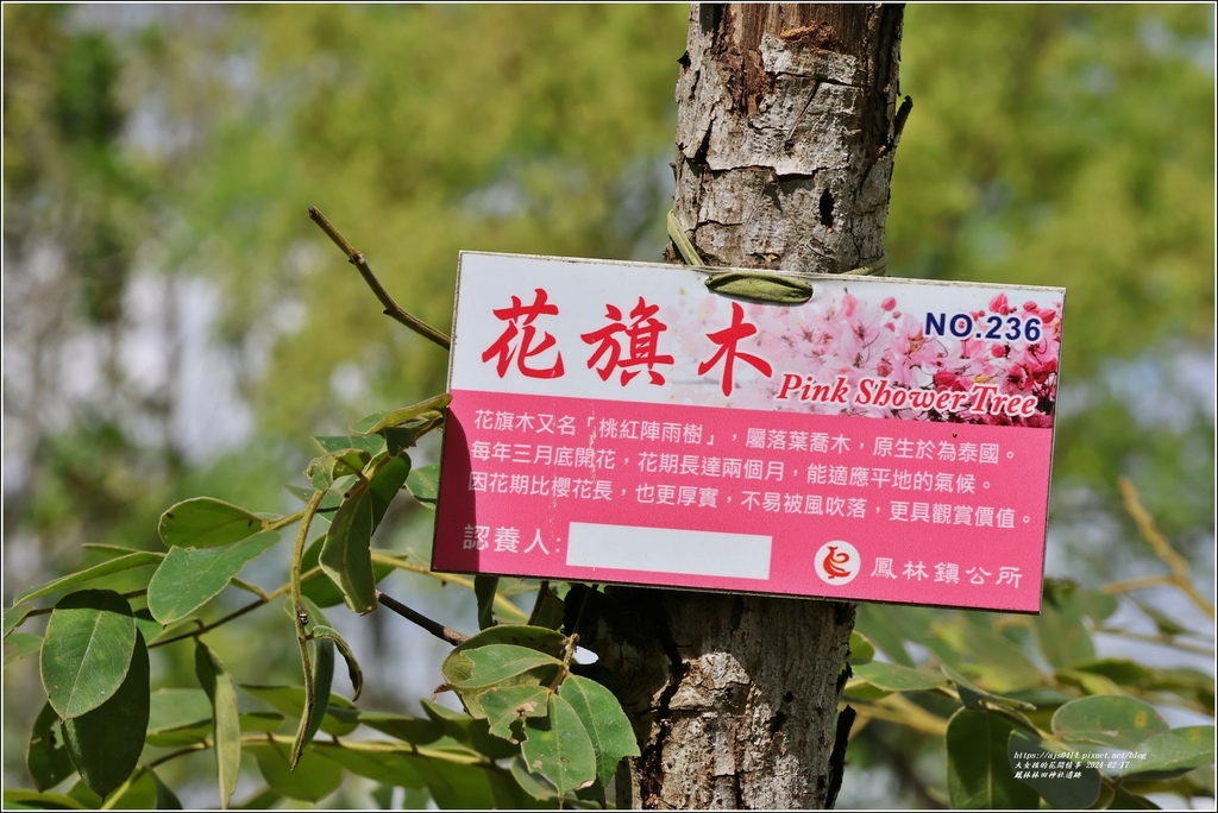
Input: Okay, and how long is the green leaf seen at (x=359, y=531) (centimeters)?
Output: 4.9
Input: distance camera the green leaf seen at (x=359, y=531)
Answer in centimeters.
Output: 54.8
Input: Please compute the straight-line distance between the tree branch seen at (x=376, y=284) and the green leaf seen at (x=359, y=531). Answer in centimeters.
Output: 8.5
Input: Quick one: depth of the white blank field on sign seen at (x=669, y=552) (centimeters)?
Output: 55.8
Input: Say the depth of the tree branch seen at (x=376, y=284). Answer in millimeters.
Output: 561
